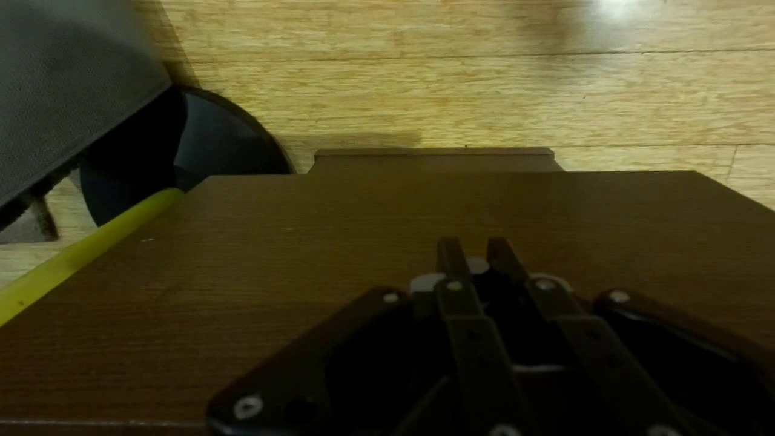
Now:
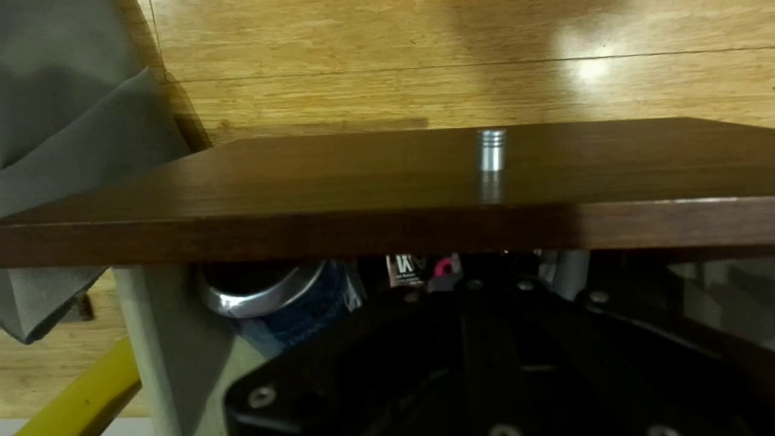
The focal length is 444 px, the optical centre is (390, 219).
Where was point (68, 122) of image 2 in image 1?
out of view
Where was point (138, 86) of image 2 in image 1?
out of view
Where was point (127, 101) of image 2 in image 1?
out of view
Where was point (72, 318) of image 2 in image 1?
[33, 236]
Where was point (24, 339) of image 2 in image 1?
out of view
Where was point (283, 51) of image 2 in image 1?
out of view
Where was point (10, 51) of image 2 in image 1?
out of view
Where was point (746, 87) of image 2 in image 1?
out of view
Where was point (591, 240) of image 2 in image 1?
moved
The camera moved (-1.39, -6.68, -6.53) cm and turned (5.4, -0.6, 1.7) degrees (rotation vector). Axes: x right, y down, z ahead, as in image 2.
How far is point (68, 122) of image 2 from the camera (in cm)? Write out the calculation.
Same point in image 1: out of view, so can't triangulate
Depth by eye: about 63.9 cm
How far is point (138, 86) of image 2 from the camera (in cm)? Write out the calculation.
Same point in image 1: out of view, so can't triangulate
Depth by eye: about 66.9 cm
